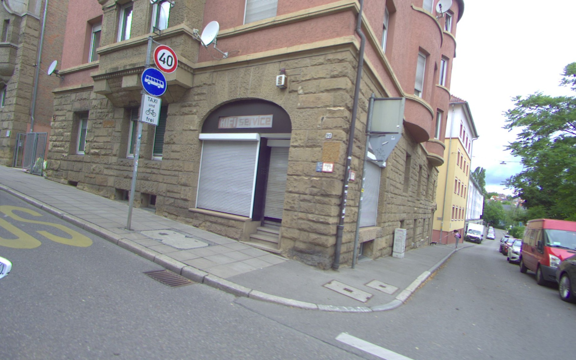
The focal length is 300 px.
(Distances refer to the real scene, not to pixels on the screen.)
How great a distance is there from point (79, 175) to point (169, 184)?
553 cm

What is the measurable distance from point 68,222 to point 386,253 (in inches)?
376

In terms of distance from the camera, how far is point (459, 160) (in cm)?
3234

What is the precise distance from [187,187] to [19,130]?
1425 centimetres

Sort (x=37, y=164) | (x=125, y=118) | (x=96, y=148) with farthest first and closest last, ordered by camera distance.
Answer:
(x=37, y=164)
(x=96, y=148)
(x=125, y=118)

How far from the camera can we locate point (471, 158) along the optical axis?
4177 cm

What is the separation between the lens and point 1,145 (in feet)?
54.2

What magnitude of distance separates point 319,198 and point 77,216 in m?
5.89

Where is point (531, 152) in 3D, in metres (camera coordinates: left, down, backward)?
(-12.80, -1.78, -15.65)

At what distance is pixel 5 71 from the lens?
1624cm

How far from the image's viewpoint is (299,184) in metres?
6.64

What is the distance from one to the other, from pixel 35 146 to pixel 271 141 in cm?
1399

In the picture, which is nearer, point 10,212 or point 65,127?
point 10,212

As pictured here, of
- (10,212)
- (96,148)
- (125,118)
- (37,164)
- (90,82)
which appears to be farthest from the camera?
(37,164)

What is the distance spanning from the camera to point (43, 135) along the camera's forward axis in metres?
16.9

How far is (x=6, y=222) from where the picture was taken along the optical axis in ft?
19.7

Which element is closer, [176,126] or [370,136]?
[370,136]

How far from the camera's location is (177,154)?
886cm

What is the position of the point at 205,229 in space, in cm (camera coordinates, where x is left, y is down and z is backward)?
(230, 109, -806)

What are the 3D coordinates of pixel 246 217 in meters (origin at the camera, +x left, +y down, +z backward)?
(1.11, 0.73, -7.59)

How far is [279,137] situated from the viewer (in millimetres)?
7343

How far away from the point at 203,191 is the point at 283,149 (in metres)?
2.66

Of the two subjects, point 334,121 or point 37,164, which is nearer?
point 334,121
